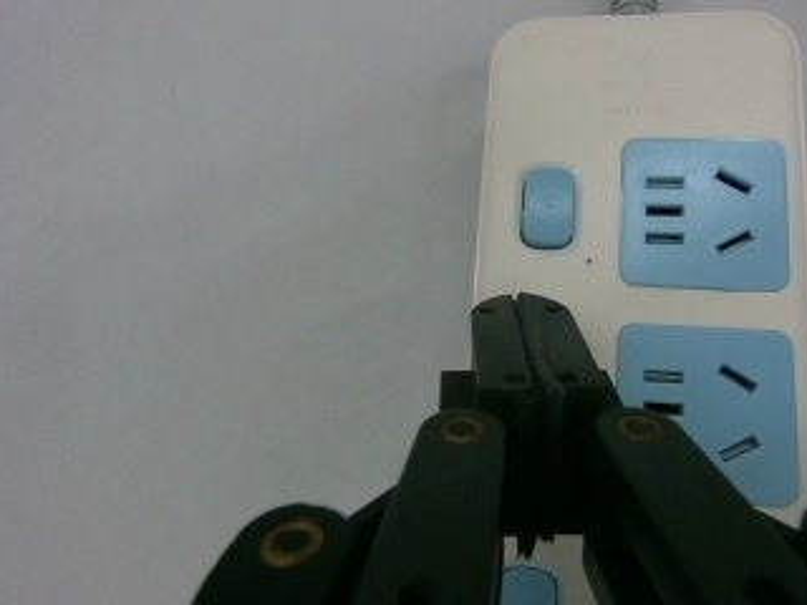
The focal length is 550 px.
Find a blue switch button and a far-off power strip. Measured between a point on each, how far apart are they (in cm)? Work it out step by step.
Blue switch button: at (548, 210), depth ~ 12.0 cm
Far-off power strip: at (644, 205), depth ~ 11.9 cm
Offset in the image plane ~ 2.1 cm
Depth offset = 12.0 - 11.9 = 0.1 cm
Distance = sqrt(offset in the image plane**2 + depth offset**2) = sqrt(2.1**2 + 0.1**2) = 2.1 cm
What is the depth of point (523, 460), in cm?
7.6
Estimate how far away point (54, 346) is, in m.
0.166
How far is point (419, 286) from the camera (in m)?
0.154
